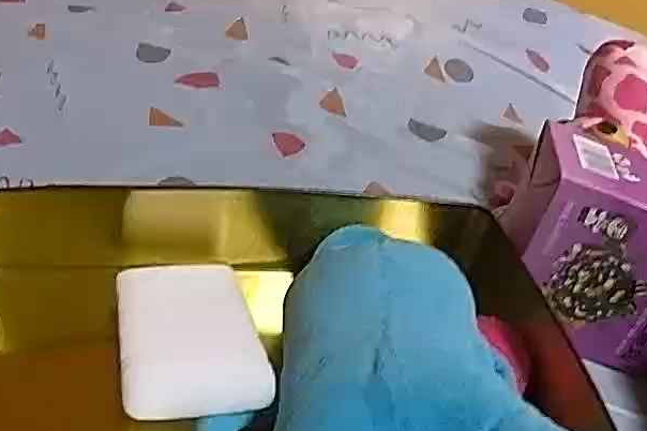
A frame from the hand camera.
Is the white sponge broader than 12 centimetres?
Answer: no
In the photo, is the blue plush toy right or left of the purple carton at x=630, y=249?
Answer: left
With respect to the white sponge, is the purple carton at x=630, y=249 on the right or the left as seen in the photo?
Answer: right
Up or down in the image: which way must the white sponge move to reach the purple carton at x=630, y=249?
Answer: up
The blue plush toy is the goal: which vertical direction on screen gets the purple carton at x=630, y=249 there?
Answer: down
